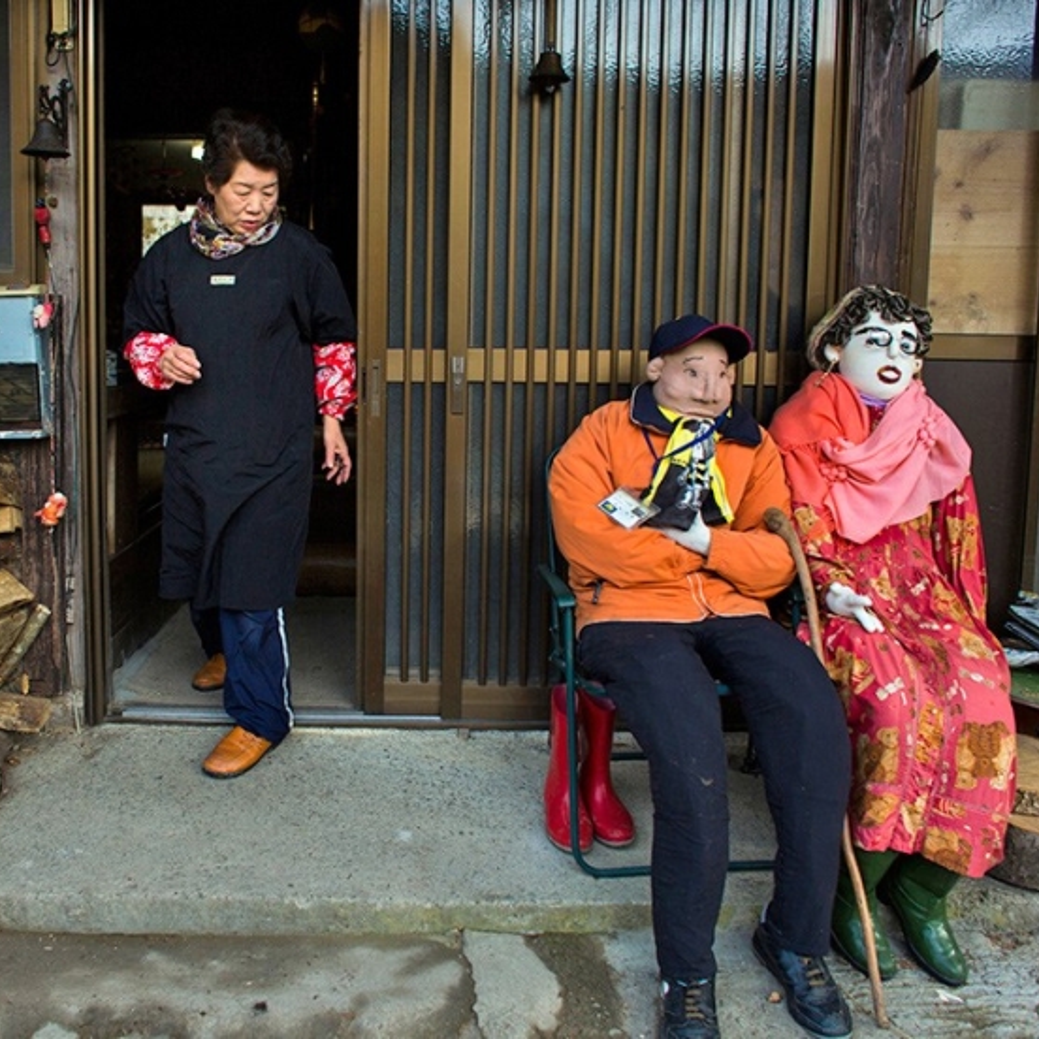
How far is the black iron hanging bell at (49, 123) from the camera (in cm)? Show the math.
Edges: (47, 85), (44, 159)
Actual size ~ 22.6 cm
Apparent size = sqrt((47 - 44)**2 + (159 - 85)**2) = 74 px
Focal length ~ 1140 px
Distance = focal length * actual size / apparent size = 1140 * 22.6 / 74 = 348.2 cm
